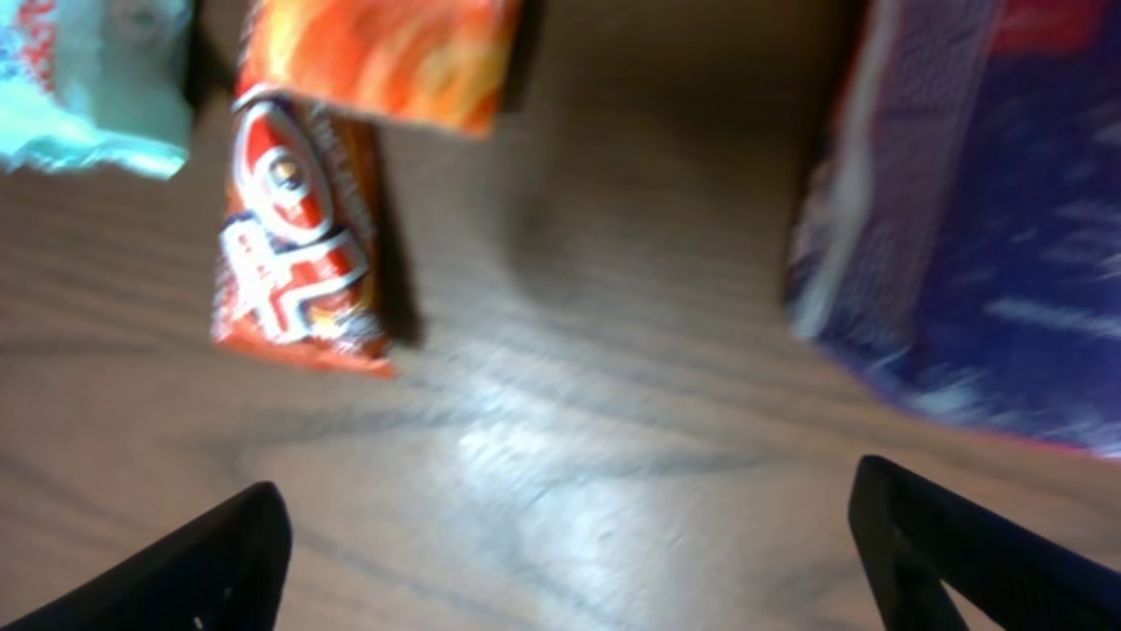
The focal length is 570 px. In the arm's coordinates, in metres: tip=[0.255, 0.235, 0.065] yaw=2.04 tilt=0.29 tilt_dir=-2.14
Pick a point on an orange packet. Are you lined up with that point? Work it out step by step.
Orange packet: at (403, 60)
Spot straight below the gripper: (594, 384)
Offset right in the image: about -0.038 m
Offset up in the image: about 0.081 m
Image right, in the arm's axes = (cos(yaw), sin(yaw)) = (cos(2.04), sin(2.04)) = (-0.452, 0.892)
Image up, in the arm's axes = (-sin(yaw), cos(yaw)) = (-0.892, -0.452)
Move = offset right * image right + offset up * image up = -0.038 * (-0.452, 0.892) + 0.081 * (-0.892, -0.452) = (-0.055, -0.071) m
Target = tip + move = (0.255, 0.235) + (-0.055, -0.071) = (0.200, 0.164) m
Length of the move = sqrt((-0.055)^2 + (-0.071)^2) = 0.090 m
Lined up (within 0.02 m)? 0.090 >= 0.02, so no
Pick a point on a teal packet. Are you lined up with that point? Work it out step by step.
Teal packet: at (95, 111)
Spot straight below the gripper: (594, 384)
Offset right in the image: about -0.113 m
Offset up in the image: about 0.073 m
Image right, in the arm's axes = (cos(yaw), sin(yaw)) = (cos(2.04), sin(2.04)) = (-0.452, 0.892)
Image up, in the arm's axes = (-sin(yaw), cos(yaw)) = (-0.892, -0.452)
Move = offset right * image right + offset up * image up = -0.113 * (-0.452, 0.892) + 0.073 * (-0.892, -0.452) = (-0.014, -0.134) m
Target = tip + move = (0.255, 0.235) + (-0.014, -0.134) = (0.241, 0.101) m
Length of the move = sqrt((-0.014)^2 + (-0.134)^2) = 0.135 m
Lined up (within 0.02 m)? 0.135 >= 0.02, so no
